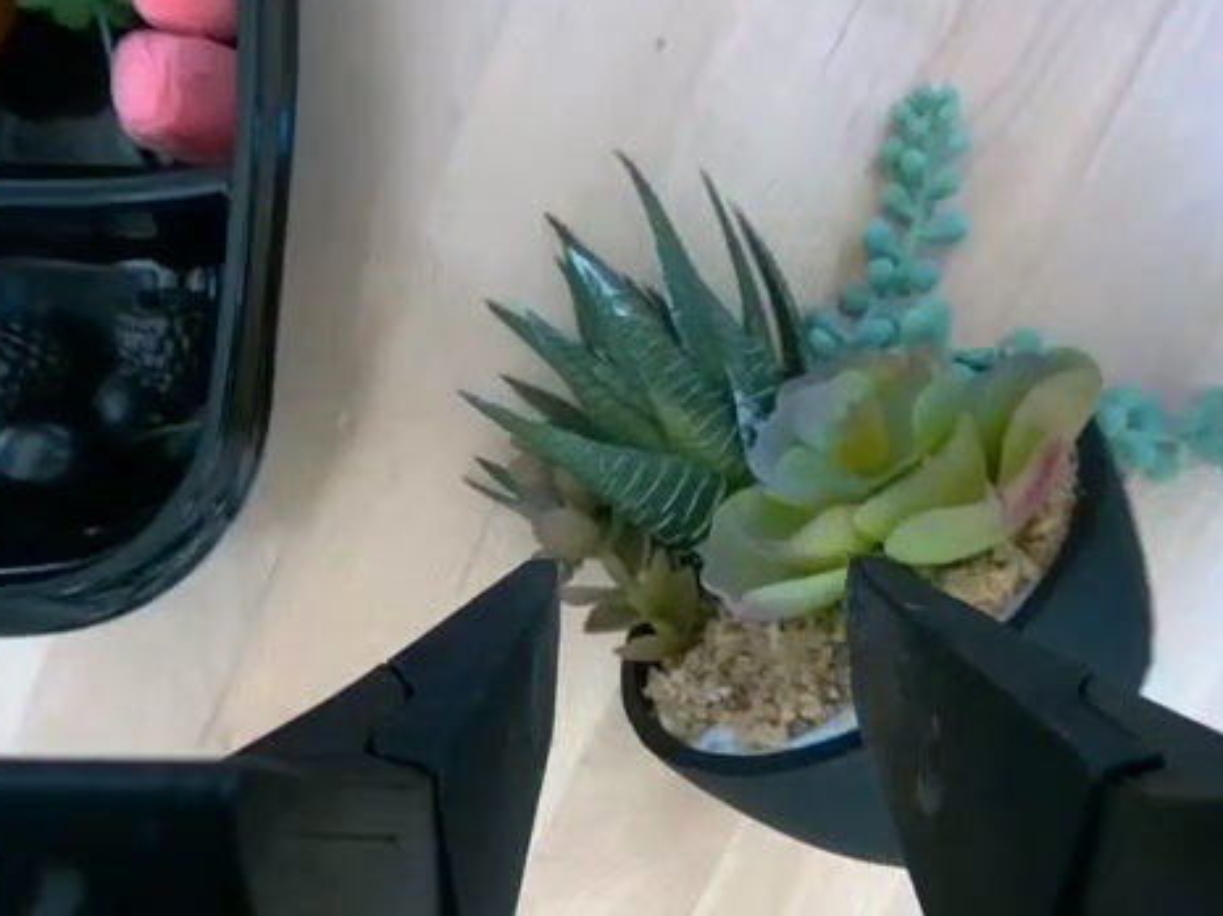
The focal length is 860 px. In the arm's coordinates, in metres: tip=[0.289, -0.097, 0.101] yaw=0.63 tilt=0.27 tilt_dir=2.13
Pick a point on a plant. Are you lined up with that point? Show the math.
Plant: at (808, 506)
Going straight down, the gripper lands at: (647, 520)
Offset right in the image ~ 0.024 m
Offset up in the image ~ 0.007 m
Image right, in the arm's axes = (cos(yaw), sin(yaw)) = (cos(0.63), sin(0.63)) = (0.808, 0.589)
Image up, in the arm's axes = (-sin(yaw), cos(yaw)) = (-0.589, 0.808)
Move = offset right * image right + offset up * image up = 0.024 * (0.808, 0.589) + 0.007 * (-0.589, 0.808) = (0.015, 0.020) m
Goal = tip + move = (0.289, -0.097) + (0.015, 0.020) = (0.304, -0.077) m
Length of the move = sqrt(0.015**2 + 0.020**2) = 0.025 m
Lined up (within 0.02 m)? 0.025 >= 0.02, so no
